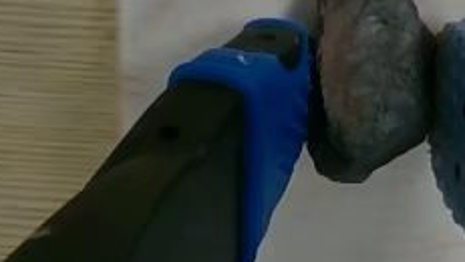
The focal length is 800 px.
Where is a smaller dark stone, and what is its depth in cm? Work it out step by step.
Location: (371, 101)
Edges: (314, 75), (430, 82)
Size in the image = √((430 − 314)² + (82 − 75)²) = 116 px
Physical size ≈ 2.0 cm
Distance from the camera = focal length × physical size / size in the image = 800 × 2.0 / 116 = 13.8 cm
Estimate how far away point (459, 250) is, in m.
0.138
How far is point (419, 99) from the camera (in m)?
0.136
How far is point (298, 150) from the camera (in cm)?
13.9
